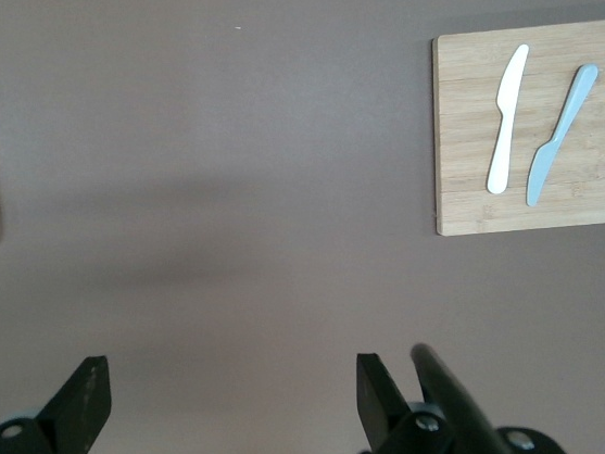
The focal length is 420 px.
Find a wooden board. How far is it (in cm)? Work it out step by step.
Position in the image: (470, 60)
Edge pixels: (518, 29), (523, 228)
Span in pixels = sqrt((523 - 518)^2 + (228 - 29)^2) = 199 px
Physical span ≈ 23.6 cm
Depth = focal length * physical span / span in pixels = 420 * 23.6 / 199 = 49.8 cm
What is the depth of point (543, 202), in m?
0.513
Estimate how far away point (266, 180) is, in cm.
52.2
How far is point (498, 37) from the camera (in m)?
0.482
